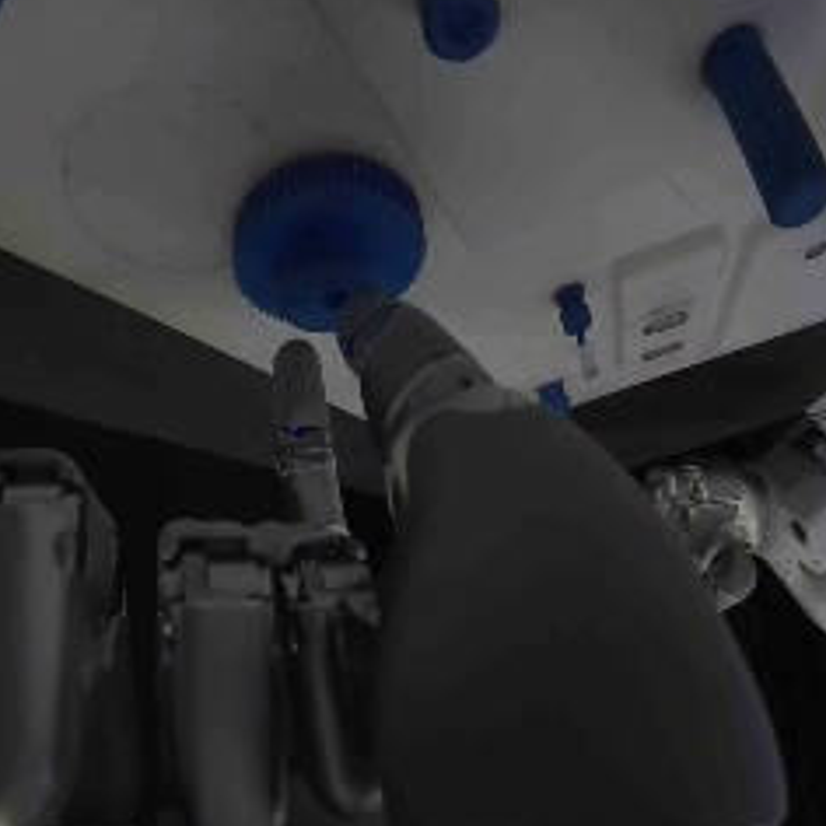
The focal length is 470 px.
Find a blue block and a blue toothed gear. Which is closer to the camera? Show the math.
Blue block: at (792, 176), depth ≈ 6.9 cm
Blue toothed gear: at (313, 232), depth ≈ 12.1 cm
Depths: 6.9 < 12.1
Answer: blue block
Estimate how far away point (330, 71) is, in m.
0.10
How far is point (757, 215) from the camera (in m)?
0.15
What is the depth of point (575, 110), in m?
0.10
